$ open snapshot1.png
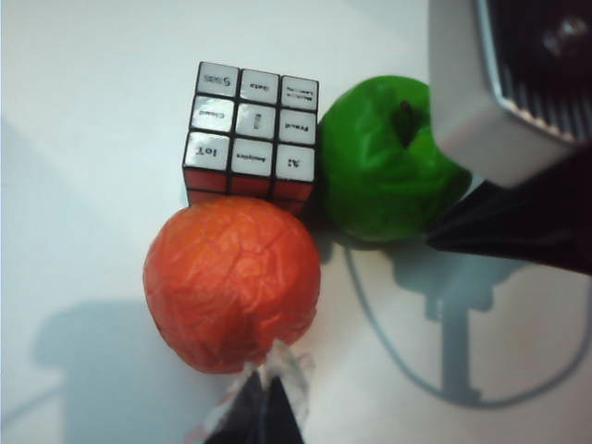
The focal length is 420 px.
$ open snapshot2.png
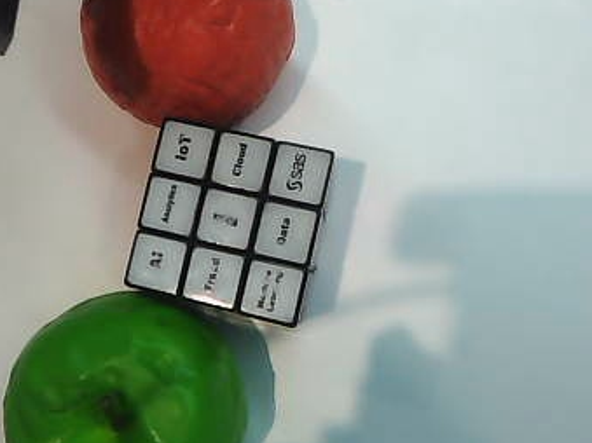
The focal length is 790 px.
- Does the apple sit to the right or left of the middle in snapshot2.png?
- Left
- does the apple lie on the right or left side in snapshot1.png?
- Right
